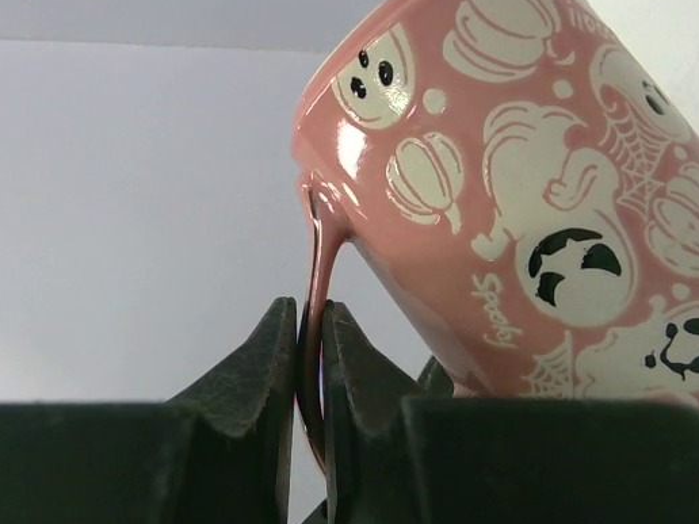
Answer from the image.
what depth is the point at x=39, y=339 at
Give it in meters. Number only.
0.613

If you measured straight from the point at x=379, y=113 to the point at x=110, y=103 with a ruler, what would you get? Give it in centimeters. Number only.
69.1

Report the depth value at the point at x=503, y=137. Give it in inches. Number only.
4.3

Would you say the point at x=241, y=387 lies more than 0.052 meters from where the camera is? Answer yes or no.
yes

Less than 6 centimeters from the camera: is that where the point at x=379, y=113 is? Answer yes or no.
no

